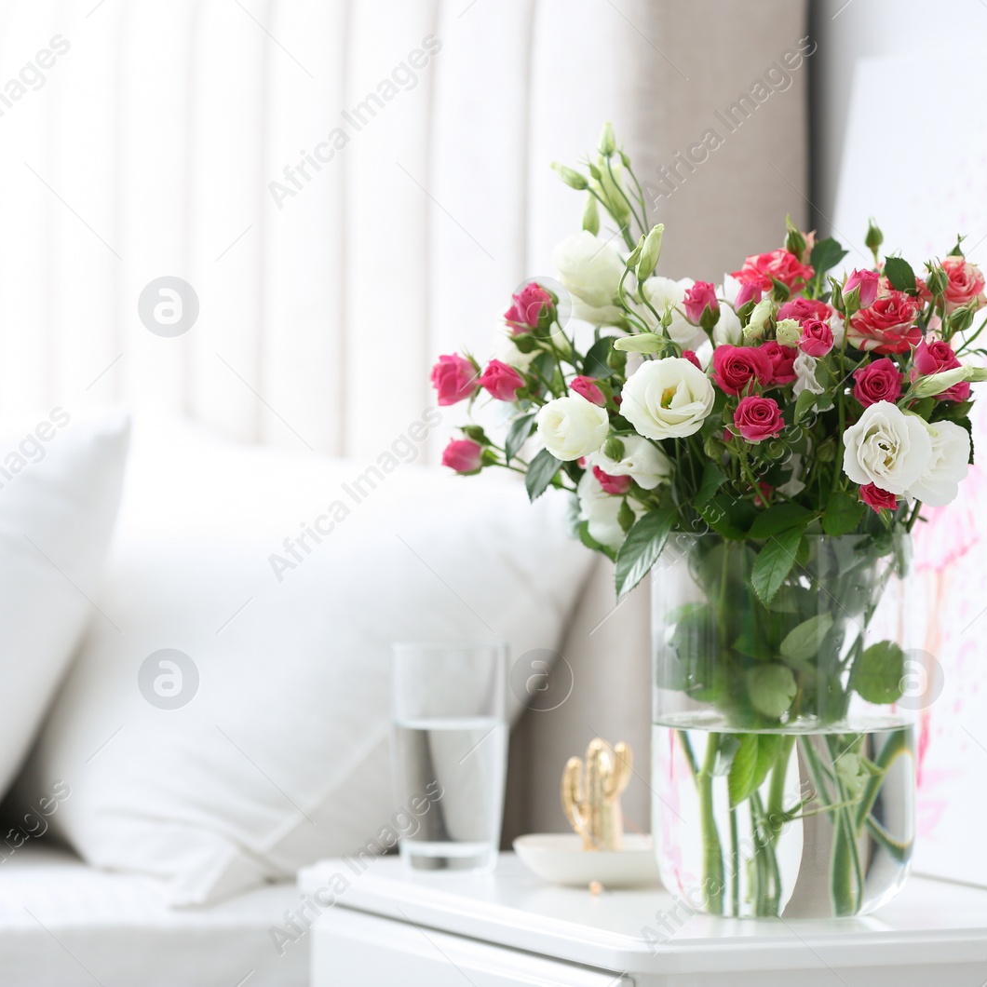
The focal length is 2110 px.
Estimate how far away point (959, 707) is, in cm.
142.1
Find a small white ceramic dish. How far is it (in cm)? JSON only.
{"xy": [588, 862], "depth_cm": 139.9}
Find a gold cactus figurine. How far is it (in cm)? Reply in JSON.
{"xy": [598, 793], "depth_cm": 144.5}
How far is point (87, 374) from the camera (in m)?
2.187
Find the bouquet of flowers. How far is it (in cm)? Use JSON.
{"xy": [748, 483], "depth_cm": 124.2}
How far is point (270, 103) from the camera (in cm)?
207.7
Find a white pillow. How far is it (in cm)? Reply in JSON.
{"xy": [278, 652], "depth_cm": 162.1}
